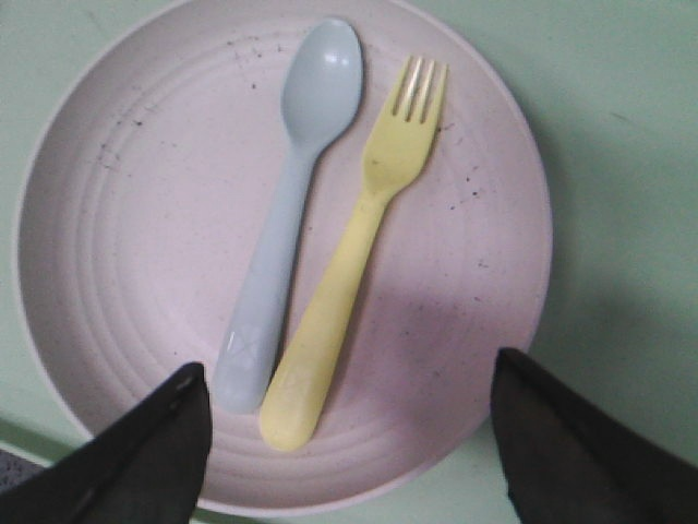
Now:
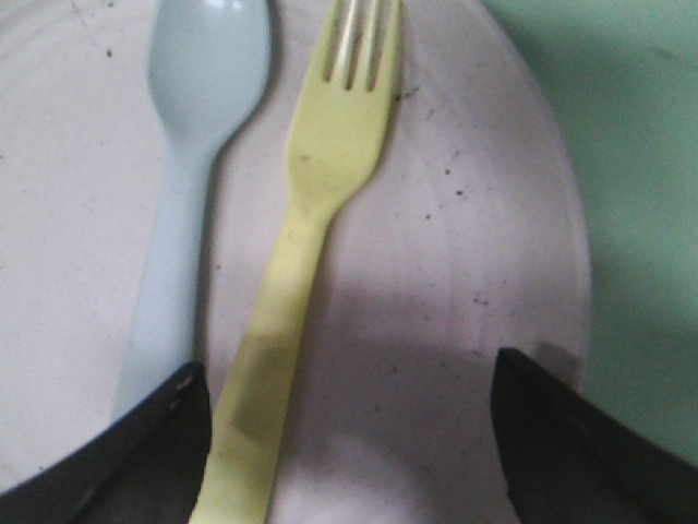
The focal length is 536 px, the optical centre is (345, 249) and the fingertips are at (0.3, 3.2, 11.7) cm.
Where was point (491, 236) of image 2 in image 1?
[493, 222]
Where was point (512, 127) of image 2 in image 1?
[511, 152]
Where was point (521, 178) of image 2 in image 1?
[515, 185]
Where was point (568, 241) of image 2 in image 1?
[541, 227]
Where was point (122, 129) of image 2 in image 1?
[257, 134]
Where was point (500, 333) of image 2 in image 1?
[494, 286]
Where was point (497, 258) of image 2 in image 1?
[496, 237]
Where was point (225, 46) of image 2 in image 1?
[332, 87]
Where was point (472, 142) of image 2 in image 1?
[486, 161]
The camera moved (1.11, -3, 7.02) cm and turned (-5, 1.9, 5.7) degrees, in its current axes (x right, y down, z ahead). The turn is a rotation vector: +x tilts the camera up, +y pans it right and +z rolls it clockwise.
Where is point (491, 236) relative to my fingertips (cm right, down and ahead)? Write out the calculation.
Match in image 1: (493, 222)
Lens distortion: small
Without the rotation = (493, 222) rotated by (5, -1.9, -5.7) degrees = (470, 162)
Parallax in y = 162 - 236 = -74 px
Pixels from centre = 162 - 249 = -87 px
Depth = (focal length * move down - pixels from centre * move ahead) / parallax = (536 * (-3) - (-87) * 7.02) / (-74) = (-1608 - (-610.74)) / (-74) = -997.26 / (-74) = 13.5 cm
Right of the camera = (x - centre x) * depth / focal length = (491 - 345) * 13.5 / 536 = 3.7 cm
Down from the camera = (y - centre y) * depth / focal length = (236 - 249) * 13.5 / 536 = -0.3 cm
From the fingertips = (right, down, depth) - fingertips = (3.7, -0.3, 13.5) - (0.3, 3.2, 11.7) = (3.4, -3.5, 1.8) cm
Is that point where the fingertips would close? no
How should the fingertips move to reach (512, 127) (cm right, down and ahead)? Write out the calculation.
Match in image 1: (511, 152)
Lens distortion: small
Without the rotation = (511, 152) rotated by (5, -1.9, -5.7) degrees = (482, 89)
Parallax in y = 89 - 127 = -38 px
Pixels from centre = 89 - 249 = -160 px
Depth = (focal length * move down - pixels from centre * move ahead) / parallax = (536 * (-3) - (-160) * 7.02) / (-38) = (-1608 - (-1123.2)) / (-38) = -484.8 / (-38) = 12.8 cm
Right of the camera = (x - centre x) * depth / focal length = (512 - 345) * 12.8 / 536 = 4.0 cm
Down from the camera = (y - centre y) * depth / focal length = (127 - 249) * 12.8 / 536 = -2.9 cm
From the fingertips = (right, down, depth) - fingertips = (4.0, -2.9, 12.8) - (0.3, 3.2, 11.7) = (3.7, -6.1, 1.1) cm
Is that point where the fingertips would close? no
